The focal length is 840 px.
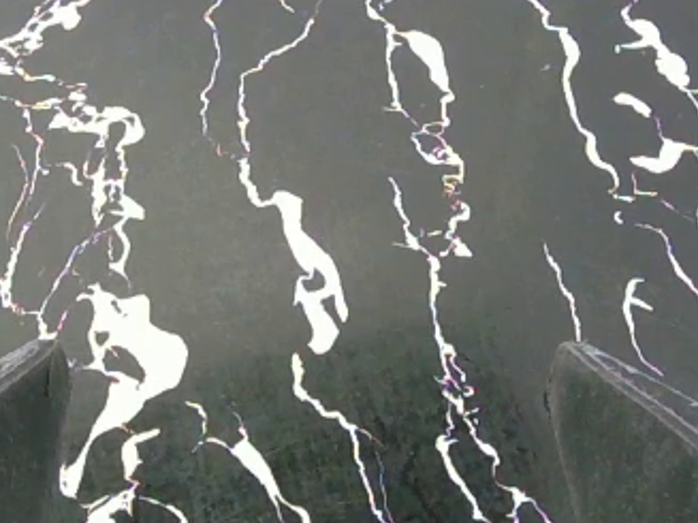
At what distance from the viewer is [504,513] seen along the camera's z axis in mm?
203

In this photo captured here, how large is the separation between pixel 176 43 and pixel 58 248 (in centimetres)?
8.2

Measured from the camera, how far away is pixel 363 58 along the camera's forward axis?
0.270m

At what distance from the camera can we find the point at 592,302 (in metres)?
0.228

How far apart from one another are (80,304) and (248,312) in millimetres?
49

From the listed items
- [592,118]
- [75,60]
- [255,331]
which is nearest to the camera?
[255,331]

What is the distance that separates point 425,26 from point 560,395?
0.165 m

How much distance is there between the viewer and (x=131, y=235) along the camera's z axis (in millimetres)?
243

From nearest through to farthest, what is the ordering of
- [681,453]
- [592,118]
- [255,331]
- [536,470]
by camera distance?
[681,453] < [536,470] < [255,331] < [592,118]

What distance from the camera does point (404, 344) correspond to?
0.224m

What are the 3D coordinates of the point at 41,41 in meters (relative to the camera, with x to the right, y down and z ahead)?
(-0.105, -0.075, 0.280)

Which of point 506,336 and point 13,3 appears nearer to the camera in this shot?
point 506,336

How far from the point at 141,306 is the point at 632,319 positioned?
0.438 ft

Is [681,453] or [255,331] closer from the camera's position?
[681,453]

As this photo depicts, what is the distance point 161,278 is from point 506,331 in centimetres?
9.7

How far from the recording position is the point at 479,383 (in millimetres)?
218

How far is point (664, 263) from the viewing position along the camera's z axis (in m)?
0.232

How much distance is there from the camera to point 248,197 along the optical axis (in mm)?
247

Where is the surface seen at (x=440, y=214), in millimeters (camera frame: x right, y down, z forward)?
(26, -14, 242)

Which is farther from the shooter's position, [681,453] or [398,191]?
[398,191]

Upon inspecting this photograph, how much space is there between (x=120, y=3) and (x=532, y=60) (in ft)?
0.464

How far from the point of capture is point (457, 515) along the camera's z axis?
20.3cm

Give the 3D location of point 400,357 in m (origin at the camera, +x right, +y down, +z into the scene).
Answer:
(0.013, 0.025, 0.222)
